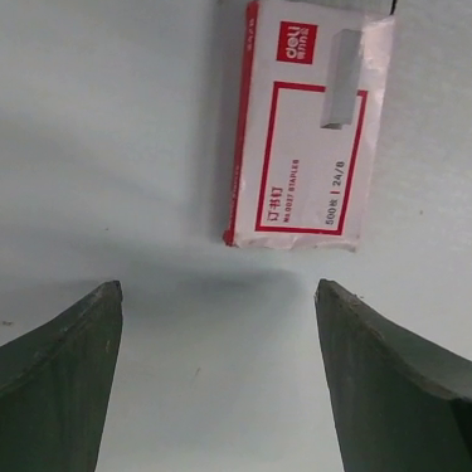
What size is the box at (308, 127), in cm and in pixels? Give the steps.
Actual span ≈ 6.7 cm
Edge pixels: (297, 247), (321, 6)
Apparent span = sqrt((321 - 297)^2 + (247 - 6)^2) = 242 px
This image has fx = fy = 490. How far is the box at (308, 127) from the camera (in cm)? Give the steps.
Distance = focal length * actual span / apparent span = 490 * 6.7 / 242 = 13.6 cm
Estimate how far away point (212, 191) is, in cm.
14.8
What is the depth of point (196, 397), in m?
0.168
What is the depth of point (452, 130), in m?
0.157
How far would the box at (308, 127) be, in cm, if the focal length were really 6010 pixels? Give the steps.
Distance = focal length * actual span / apparent span = 6010 * 6.7 / 242 = 166.4 cm
